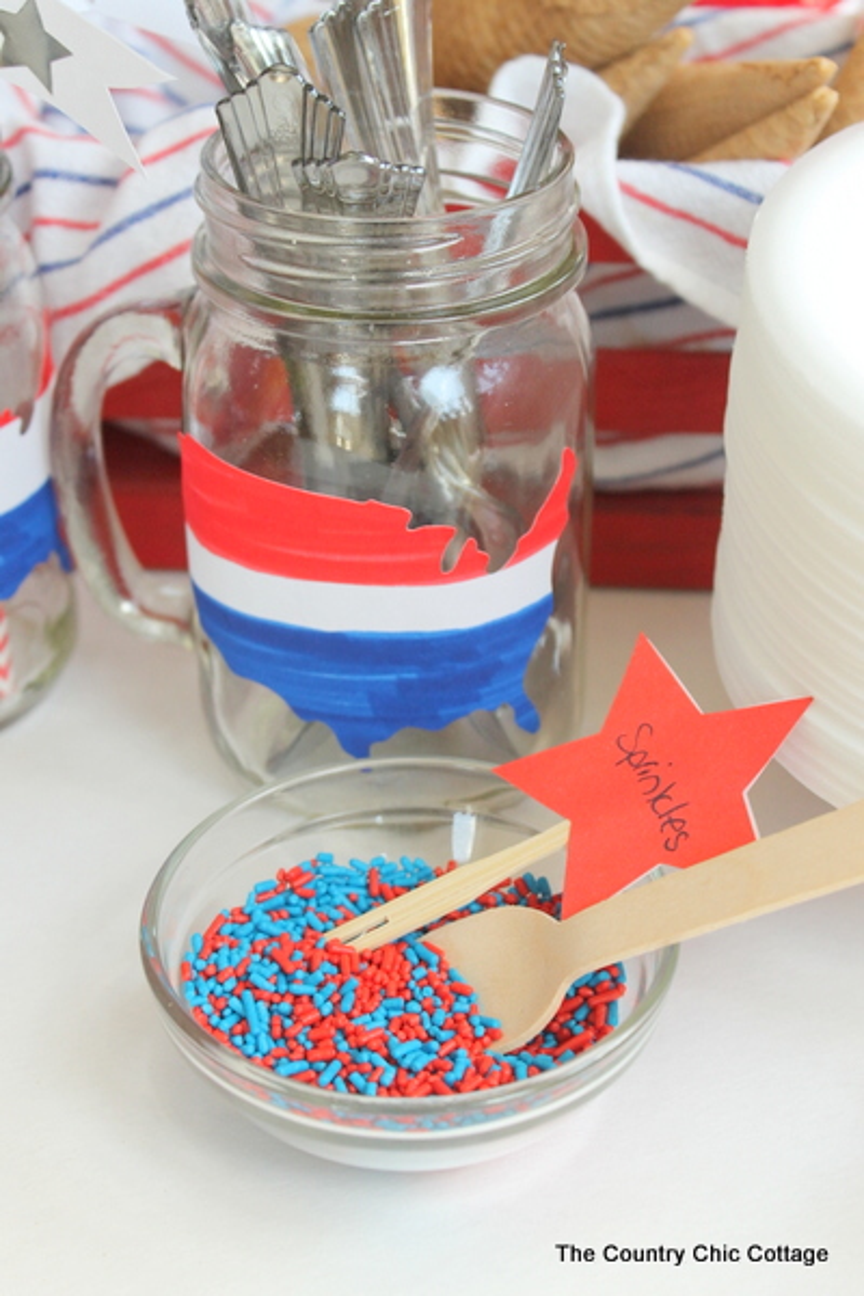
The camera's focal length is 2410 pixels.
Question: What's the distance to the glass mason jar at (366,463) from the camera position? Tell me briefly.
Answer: The range from the camera to the glass mason jar at (366,463) is 44.5 centimeters.

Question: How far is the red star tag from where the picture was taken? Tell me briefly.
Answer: From the lens, the red star tag is about 43.2 centimeters away.

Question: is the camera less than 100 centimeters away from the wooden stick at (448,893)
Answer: yes

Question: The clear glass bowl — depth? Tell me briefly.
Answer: The clear glass bowl has a depth from the camera of 46.6 centimeters.

